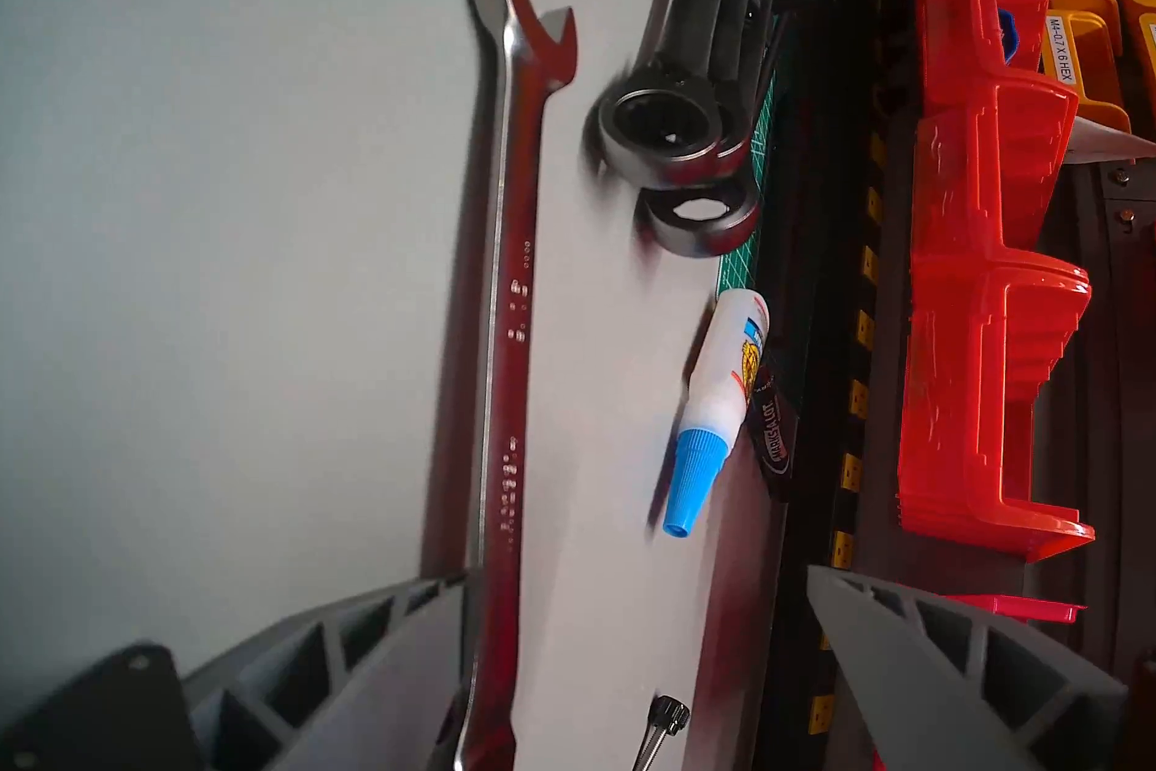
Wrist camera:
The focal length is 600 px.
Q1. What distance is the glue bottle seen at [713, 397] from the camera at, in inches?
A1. 8.6

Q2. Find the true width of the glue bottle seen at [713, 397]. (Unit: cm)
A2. 2.4

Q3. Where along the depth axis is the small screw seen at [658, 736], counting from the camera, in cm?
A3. 21.9

